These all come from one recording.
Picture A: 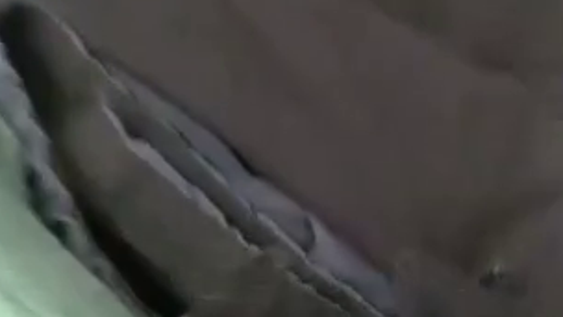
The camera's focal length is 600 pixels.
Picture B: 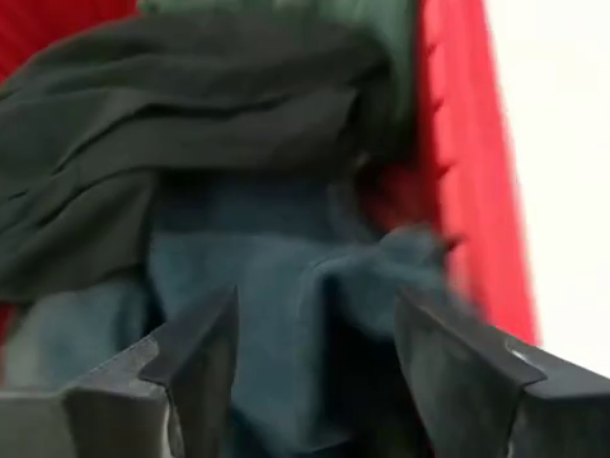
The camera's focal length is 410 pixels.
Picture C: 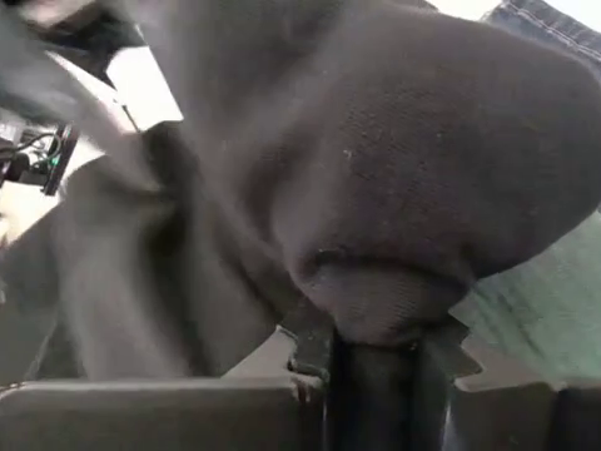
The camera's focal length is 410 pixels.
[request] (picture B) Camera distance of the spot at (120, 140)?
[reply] 217 millimeters
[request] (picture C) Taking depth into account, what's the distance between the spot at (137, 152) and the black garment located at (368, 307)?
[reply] 123 millimeters
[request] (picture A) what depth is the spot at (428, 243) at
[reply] 209 millimeters
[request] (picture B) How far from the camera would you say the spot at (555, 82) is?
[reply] 396 millimeters
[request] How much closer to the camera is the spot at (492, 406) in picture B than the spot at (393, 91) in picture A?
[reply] 146 millimeters
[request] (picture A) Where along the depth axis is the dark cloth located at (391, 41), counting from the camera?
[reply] 212 millimeters
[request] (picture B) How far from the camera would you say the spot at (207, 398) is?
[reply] 76 millimeters
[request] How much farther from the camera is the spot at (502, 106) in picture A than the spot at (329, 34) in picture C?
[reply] 121 millimeters
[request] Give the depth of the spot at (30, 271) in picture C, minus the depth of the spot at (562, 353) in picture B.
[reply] -127 millimeters
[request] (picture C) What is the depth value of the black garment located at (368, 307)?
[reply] 79 millimeters
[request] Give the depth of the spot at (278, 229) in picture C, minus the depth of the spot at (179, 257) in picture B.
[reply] -111 millimeters
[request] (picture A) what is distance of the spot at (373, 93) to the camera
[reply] 212 millimeters
